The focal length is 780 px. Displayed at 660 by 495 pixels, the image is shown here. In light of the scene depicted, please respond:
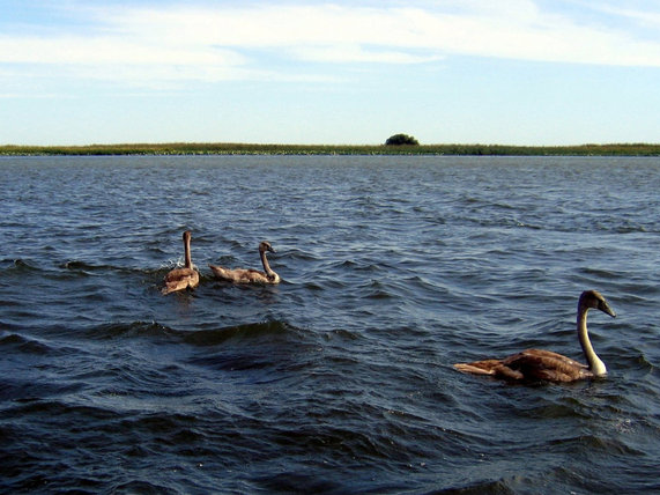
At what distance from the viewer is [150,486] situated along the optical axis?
313 inches

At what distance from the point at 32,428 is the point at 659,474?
7239mm

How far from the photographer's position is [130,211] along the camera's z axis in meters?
36.3

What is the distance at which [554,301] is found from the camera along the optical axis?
55.0 ft

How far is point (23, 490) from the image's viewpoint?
788 cm

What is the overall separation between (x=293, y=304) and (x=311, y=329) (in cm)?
241

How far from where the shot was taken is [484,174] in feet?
246

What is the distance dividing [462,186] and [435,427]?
45.9 m

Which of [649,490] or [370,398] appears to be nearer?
[649,490]

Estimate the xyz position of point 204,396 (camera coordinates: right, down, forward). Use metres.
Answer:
(-1.71, 2.02, 10.54)

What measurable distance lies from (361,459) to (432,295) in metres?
9.09

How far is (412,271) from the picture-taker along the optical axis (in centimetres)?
2047

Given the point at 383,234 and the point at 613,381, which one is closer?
the point at 613,381

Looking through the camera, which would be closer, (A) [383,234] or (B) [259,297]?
(B) [259,297]

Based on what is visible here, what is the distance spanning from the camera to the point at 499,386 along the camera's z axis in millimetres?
11209

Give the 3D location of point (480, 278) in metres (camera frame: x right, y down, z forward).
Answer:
(3.79, 0.77, 19.59)

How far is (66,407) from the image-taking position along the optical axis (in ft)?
32.7

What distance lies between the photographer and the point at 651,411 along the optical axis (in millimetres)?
10348

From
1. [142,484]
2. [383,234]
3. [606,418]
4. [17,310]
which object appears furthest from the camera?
[383,234]

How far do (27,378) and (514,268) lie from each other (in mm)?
13376

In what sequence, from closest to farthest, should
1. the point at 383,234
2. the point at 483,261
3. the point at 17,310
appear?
the point at 17,310 < the point at 483,261 < the point at 383,234

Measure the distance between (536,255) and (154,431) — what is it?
16.1 m

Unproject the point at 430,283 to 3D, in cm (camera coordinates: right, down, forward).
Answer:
(243, 88, 1873)
